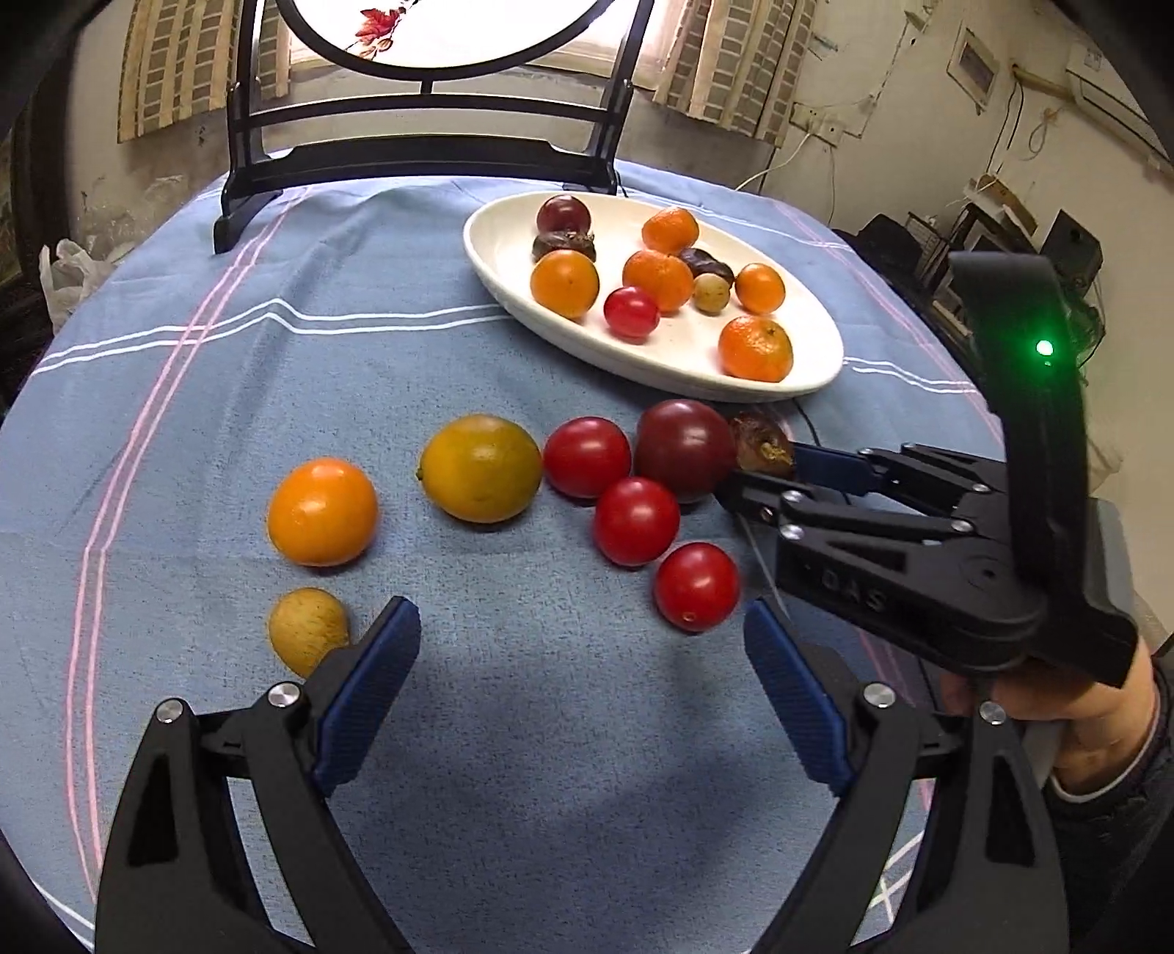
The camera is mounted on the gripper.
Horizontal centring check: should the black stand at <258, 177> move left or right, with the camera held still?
Right.
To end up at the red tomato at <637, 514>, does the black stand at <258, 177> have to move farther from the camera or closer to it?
Closer.
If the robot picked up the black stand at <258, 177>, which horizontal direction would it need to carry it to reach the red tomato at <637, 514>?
Right.
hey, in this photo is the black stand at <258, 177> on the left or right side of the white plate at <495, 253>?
Left.
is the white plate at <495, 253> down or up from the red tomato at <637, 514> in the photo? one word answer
Up.
